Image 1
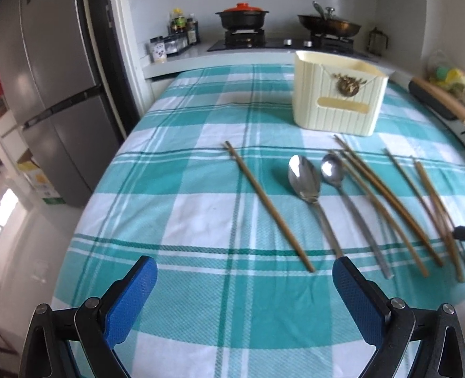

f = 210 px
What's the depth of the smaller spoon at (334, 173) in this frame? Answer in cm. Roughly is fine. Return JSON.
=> {"answer_cm": 25}
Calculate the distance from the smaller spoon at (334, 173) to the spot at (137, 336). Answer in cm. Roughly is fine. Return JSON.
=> {"answer_cm": 30}
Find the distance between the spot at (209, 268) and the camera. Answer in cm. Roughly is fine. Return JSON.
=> {"answer_cm": 20}
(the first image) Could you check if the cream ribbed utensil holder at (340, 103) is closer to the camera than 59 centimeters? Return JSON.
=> {"answer": true}
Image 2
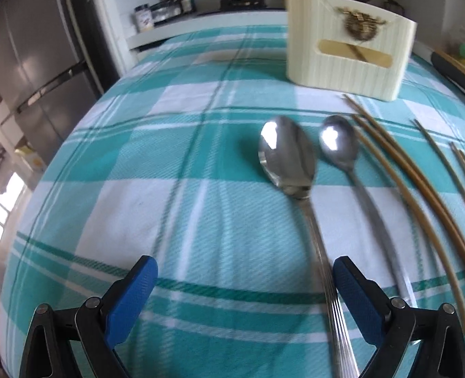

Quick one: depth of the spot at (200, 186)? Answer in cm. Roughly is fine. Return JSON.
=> {"answer_cm": 15}
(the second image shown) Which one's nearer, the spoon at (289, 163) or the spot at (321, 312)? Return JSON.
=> {"answer": "spot at (321, 312)"}
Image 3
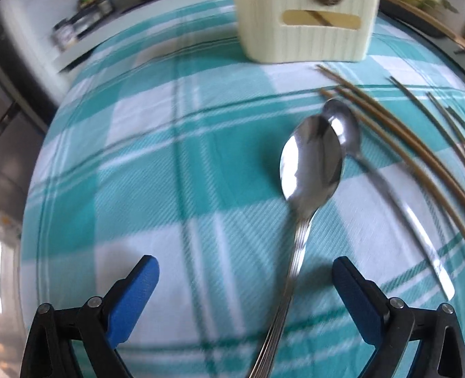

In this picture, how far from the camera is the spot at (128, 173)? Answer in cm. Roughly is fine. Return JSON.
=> {"answer_cm": 16}
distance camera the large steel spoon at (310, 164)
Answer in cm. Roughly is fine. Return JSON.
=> {"answer_cm": 13}
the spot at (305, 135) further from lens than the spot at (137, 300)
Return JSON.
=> {"answer": true}
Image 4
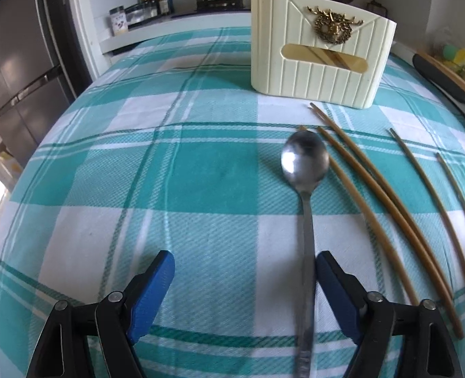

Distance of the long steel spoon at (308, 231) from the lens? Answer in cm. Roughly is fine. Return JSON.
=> {"answer_cm": 12}
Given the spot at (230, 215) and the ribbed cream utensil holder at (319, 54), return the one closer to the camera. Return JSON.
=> {"answer": "spot at (230, 215)"}
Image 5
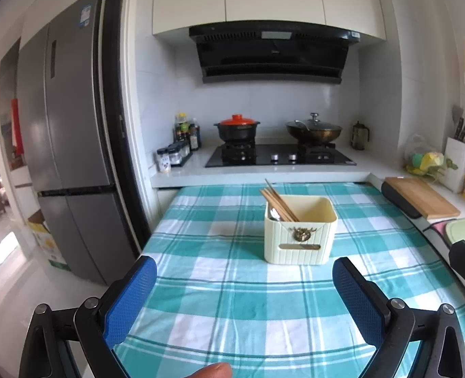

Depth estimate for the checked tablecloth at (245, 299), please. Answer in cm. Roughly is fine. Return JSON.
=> {"answer_cm": 39}
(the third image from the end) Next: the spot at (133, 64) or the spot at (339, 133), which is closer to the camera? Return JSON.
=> {"answer": "spot at (339, 133)"}
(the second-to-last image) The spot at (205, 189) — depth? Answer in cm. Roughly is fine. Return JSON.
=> {"answer_cm": 15}
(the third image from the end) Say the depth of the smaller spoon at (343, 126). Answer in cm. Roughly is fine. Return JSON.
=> {"answer_cm": 13}
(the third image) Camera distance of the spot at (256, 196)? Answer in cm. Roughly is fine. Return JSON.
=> {"answer_cm": 13}
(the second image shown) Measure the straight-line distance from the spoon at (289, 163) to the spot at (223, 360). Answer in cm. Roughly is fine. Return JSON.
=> {"answer_cm": 13}
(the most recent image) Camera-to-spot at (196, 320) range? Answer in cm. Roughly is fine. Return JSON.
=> {"answer_cm": 35}
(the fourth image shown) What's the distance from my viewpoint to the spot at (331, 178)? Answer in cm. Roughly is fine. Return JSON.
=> {"answer_cm": 15}
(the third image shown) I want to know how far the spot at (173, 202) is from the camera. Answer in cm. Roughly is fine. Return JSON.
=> {"answer_cm": 14}
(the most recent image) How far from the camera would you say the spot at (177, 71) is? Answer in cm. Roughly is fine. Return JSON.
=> {"answer_cm": 125}
